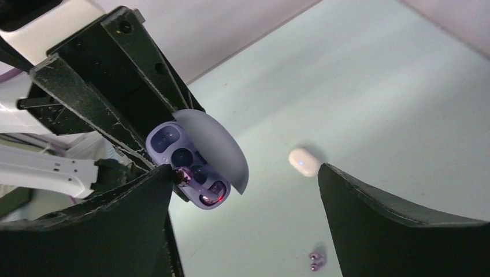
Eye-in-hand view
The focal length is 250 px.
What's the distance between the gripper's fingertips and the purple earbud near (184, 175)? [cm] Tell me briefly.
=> Estimated at 3.7 cm.
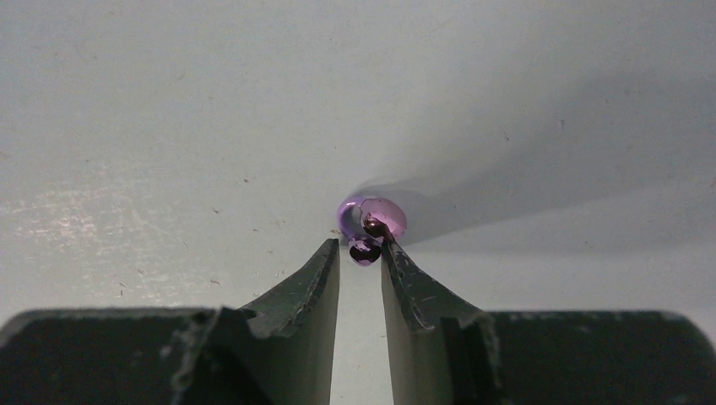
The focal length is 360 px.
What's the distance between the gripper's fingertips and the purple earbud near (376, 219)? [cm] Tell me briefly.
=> Estimated at 1.4 cm.
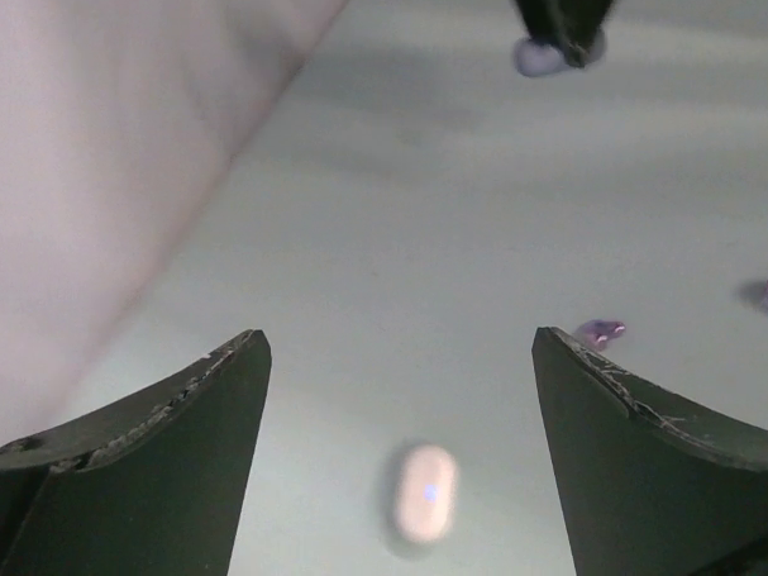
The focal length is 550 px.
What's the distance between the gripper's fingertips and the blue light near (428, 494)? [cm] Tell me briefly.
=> Estimated at 27.2 cm.
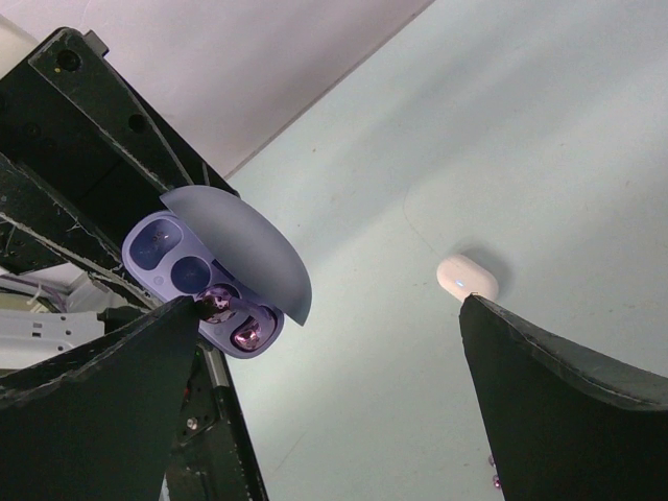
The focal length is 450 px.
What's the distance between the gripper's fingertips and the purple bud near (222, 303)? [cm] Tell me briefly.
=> Estimated at 3.5 cm.
